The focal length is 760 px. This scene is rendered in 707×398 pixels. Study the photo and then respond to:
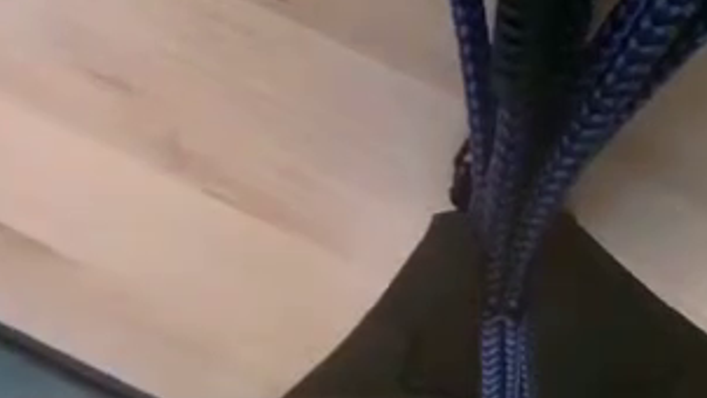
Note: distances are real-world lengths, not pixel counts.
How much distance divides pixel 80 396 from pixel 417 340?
5.07 inches

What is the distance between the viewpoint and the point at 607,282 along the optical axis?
79 mm

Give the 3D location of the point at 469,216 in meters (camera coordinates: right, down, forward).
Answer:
(0.015, 0.002, 0.098)

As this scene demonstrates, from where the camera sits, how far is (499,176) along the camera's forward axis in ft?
0.296

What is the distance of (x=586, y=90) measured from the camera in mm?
80

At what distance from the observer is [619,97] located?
7.7 centimetres

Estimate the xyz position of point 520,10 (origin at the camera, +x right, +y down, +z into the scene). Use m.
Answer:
(0.018, -0.020, 0.077)

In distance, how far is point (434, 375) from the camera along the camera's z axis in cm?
6.3

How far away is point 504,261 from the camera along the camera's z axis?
9.1cm

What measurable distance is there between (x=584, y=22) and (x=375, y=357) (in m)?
0.042

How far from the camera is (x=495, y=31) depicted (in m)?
0.081

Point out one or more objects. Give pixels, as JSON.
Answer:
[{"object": "blue cable", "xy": [495, 263]}]

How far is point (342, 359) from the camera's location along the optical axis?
0.066 meters

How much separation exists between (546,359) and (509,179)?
0.022 meters
